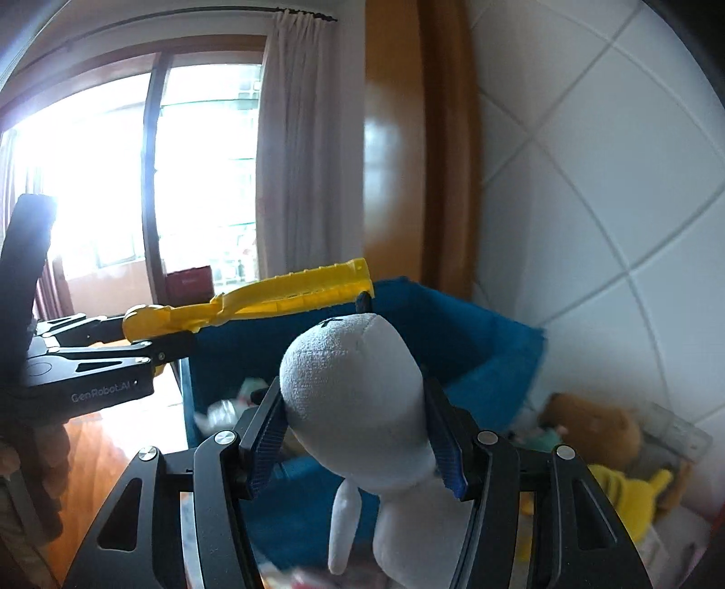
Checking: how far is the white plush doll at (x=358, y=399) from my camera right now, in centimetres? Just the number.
9.7
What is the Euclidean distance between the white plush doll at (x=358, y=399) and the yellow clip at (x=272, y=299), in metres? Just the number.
0.087
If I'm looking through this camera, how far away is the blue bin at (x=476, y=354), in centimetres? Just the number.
58.1
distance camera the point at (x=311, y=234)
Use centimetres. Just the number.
149.5
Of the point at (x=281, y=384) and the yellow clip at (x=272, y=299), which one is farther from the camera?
yellow clip at (x=272, y=299)
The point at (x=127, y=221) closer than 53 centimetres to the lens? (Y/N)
N
